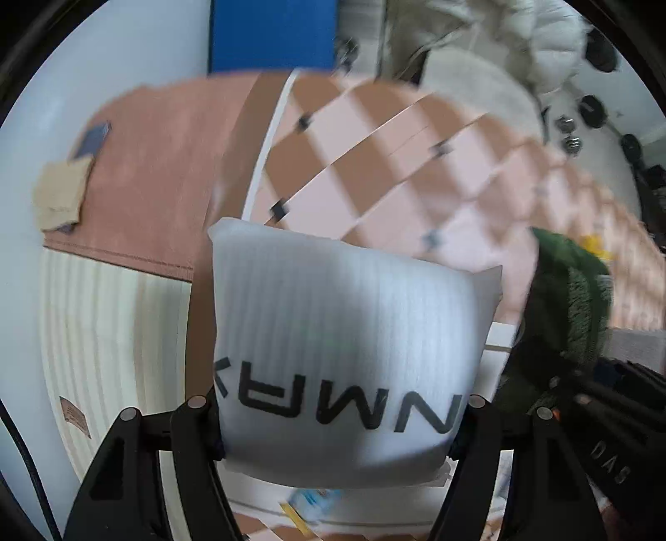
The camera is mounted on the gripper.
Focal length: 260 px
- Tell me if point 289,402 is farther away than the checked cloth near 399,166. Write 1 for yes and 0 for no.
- 0
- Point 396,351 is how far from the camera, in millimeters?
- About 73 millimeters from the camera.
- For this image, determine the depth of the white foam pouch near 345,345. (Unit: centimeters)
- Looks like 7.3 centimeters.
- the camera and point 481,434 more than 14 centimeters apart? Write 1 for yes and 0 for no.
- 0
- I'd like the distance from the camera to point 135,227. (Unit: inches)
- 8.3 inches.
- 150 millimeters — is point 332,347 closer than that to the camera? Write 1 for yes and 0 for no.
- 1
